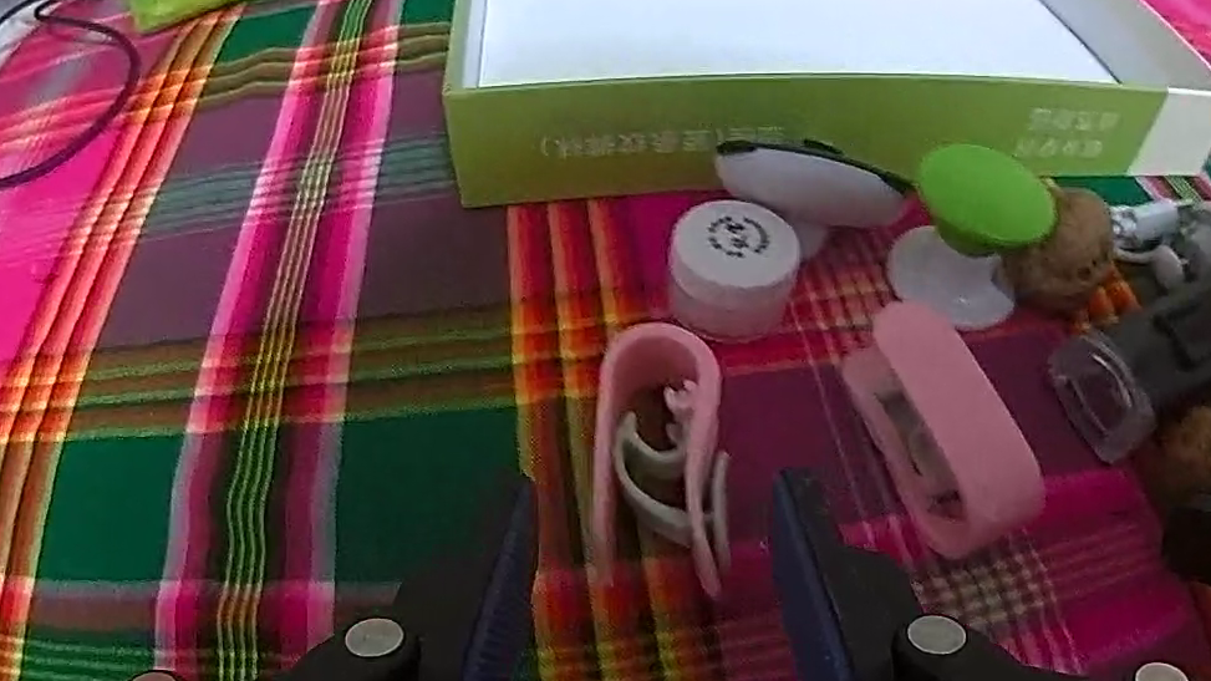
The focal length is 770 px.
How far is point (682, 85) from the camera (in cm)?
17.0
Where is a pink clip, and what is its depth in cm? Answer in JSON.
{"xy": [958, 457], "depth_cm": 12.1}
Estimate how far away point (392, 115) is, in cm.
22.2
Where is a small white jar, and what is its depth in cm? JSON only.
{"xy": [737, 254], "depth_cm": 15.7}
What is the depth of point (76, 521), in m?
0.128
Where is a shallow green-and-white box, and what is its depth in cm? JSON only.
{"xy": [634, 24], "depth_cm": 25.4}
